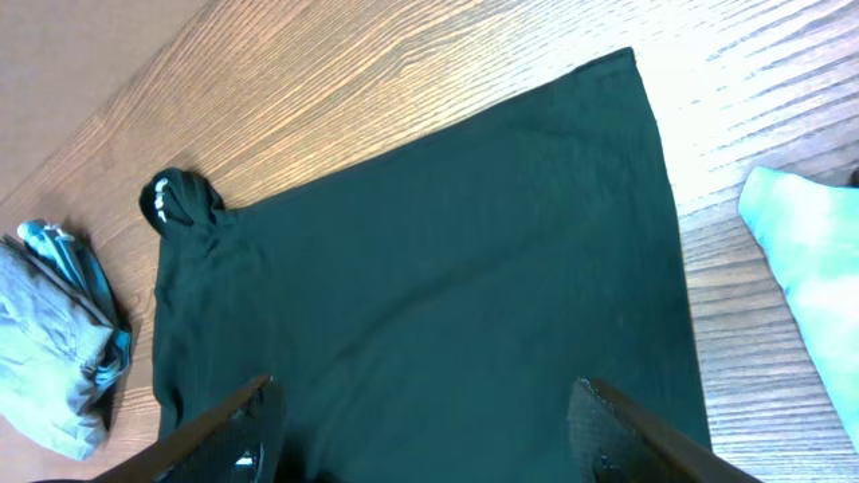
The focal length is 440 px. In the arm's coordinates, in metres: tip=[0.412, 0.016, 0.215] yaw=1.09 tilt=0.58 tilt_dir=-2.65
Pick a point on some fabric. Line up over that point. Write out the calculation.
Fabric: pixel (451, 279)
Where the gripper would land: (585, 258)
Offset right in the image ~ -0.099 m
Offset up in the image ~ -0.026 m
Image right, in the arm's axes = (cos(yaw), sin(yaw)) = (cos(1.09), sin(1.09)) = (0.462, 0.887)
Image up, in the arm's axes = (-sin(yaw), cos(yaw)) = (-0.887, 0.462)
Move = offset right * image right + offset up * image up = -0.099 * (0.462, 0.887) + (-0.026) * (-0.887, 0.462) = (-0.023, -0.100) m
Goal = tip + move = (0.412, 0.016) + (-0.023, -0.100) = (0.389, -0.084) m
Distance to move = sqrt((-0.023)**2 + (-0.100)**2) = 0.103 m
Lined up before moving (within 0.02 m)? 0.103 >= 0.02, so no
